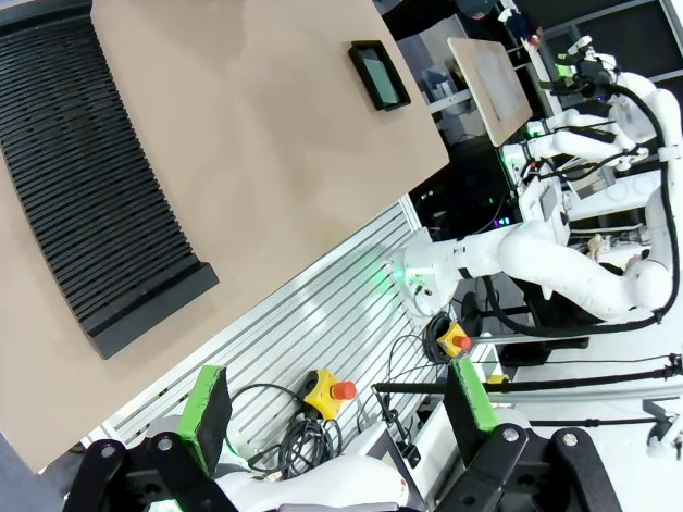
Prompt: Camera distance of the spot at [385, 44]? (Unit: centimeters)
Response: 99.0

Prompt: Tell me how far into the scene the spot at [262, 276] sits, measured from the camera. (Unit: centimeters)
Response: 59.7

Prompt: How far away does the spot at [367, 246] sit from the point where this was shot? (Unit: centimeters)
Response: 101.4

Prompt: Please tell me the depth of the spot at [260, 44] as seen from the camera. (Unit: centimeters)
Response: 67.0

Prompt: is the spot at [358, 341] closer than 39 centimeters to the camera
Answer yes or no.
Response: no

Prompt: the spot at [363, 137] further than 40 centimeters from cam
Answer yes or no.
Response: yes

